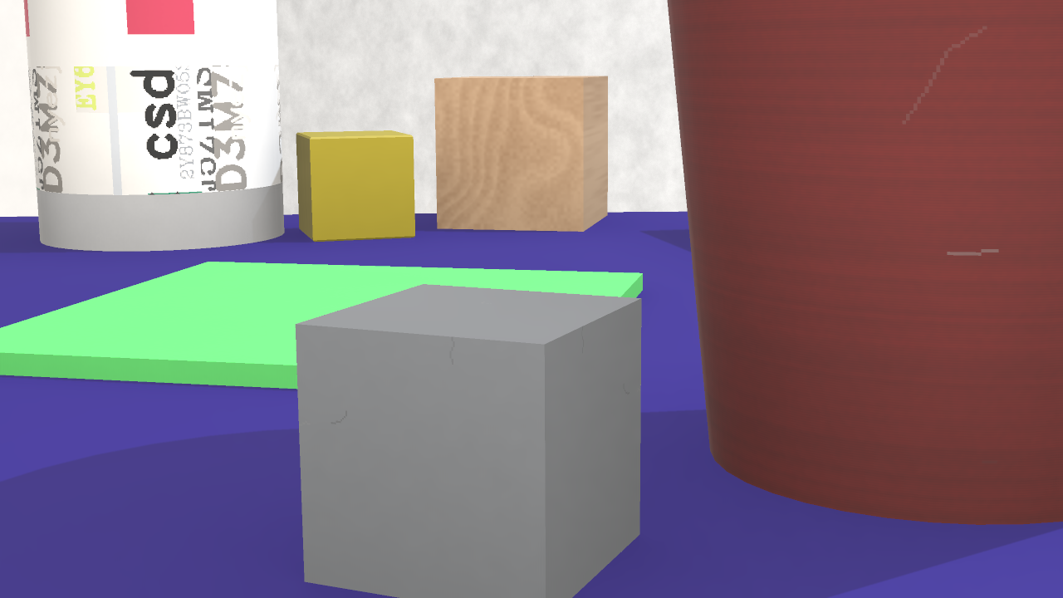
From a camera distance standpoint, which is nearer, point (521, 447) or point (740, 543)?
point (521, 447)

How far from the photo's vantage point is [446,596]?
0.13 meters

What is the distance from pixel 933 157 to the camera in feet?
0.46

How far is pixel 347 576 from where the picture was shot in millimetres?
132

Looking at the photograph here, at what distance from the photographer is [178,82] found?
365 mm

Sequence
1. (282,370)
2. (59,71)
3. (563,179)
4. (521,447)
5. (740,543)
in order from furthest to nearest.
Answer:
(563,179) → (59,71) → (282,370) → (740,543) → (521,447)

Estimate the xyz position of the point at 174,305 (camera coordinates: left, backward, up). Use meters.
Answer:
(0.068, -0.266, -0.001)

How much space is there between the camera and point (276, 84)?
396 mm

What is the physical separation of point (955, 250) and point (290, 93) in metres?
3.49

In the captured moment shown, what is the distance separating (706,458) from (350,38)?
330.1 cm

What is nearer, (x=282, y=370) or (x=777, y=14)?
(x=777, y=14)

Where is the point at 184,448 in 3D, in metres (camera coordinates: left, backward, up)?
(0.045, -0.181, -0.019)

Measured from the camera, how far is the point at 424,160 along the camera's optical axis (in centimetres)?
328.8

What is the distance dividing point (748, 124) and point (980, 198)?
0.085 ft

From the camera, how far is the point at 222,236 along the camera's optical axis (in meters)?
0.38

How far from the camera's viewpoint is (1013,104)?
0.14 m

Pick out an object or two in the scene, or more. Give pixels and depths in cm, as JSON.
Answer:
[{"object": "cube", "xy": [469, 442], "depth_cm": 12.4}]
